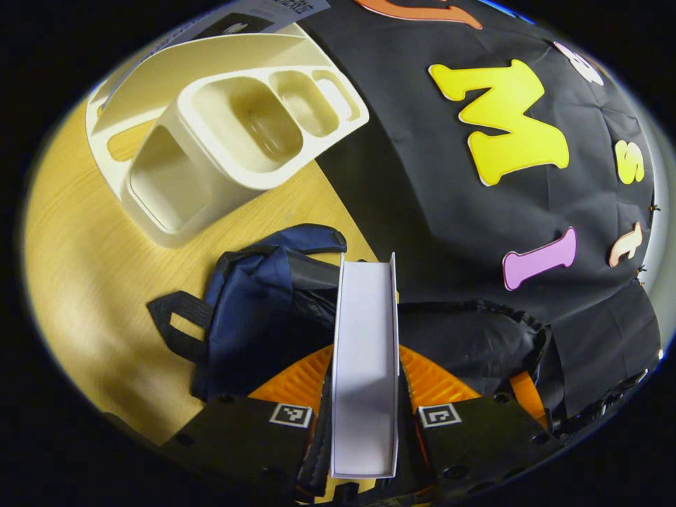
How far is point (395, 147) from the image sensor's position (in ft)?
1.349

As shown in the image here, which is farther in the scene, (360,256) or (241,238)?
(360,256)

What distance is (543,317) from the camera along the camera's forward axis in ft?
1.657

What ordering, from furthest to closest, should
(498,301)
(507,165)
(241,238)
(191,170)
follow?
(498,301), (507,165), (241,238), (191,170)

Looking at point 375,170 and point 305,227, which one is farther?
point 375,170

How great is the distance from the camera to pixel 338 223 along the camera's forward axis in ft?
1.682

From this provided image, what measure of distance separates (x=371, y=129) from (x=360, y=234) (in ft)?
1.011

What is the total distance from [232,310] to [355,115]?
0.919ft

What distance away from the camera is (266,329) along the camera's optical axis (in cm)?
21.9

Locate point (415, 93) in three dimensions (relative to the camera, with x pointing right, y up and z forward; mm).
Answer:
(142, 379, 325)

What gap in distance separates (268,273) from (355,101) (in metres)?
0.252

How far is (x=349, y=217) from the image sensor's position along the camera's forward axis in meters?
0.563

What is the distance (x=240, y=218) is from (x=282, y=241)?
0.229 ft

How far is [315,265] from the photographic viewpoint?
28.6 cm

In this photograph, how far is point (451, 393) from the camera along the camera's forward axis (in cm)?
7.4

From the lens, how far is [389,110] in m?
0.362

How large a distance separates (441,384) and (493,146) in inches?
20.72

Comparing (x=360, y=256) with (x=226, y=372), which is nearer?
(x=226, y=372)

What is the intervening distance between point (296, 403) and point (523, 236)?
656mm

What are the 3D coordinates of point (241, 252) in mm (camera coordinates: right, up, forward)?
(-107, 2, 228)

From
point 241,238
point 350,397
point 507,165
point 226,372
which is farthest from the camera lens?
point 507,165

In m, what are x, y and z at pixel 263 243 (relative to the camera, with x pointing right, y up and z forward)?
(-0.096, 0.015, 0.277)

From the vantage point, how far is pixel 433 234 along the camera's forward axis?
0.534 m
